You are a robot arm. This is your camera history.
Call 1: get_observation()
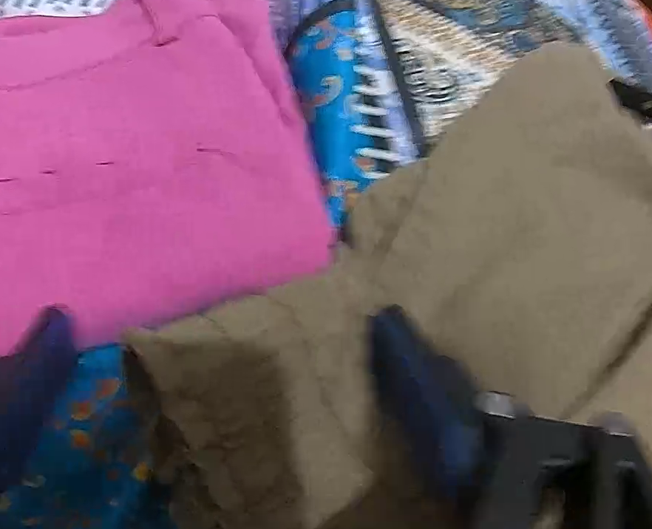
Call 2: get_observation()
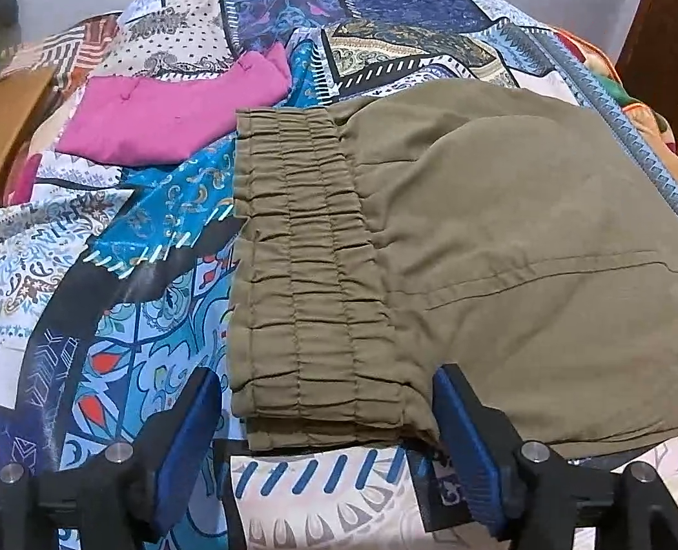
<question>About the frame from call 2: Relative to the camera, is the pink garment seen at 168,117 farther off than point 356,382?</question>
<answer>Yep</answer>
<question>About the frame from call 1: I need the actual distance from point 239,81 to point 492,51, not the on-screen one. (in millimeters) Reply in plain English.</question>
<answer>The vector from point 239,81 to point 492,51 has a length of 104 millimetres.</answer>
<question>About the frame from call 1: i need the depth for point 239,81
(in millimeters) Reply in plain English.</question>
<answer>The z-distance from the camera to point 239,81 is 145 millimetres.</answer>
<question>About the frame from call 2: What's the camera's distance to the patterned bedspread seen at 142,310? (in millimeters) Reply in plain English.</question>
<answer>The estimated depth of the patterned bedspread seen at 142,310 from the camera is 230 millimetres.</answer>
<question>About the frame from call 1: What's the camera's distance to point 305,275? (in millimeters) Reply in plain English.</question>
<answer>From the lens, point 305,275 is about 119 millimetres away.</answer>
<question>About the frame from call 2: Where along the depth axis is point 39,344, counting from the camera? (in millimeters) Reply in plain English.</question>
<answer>From where the picture was taken, point 39,344 is about 178 millimetres away.</answer>
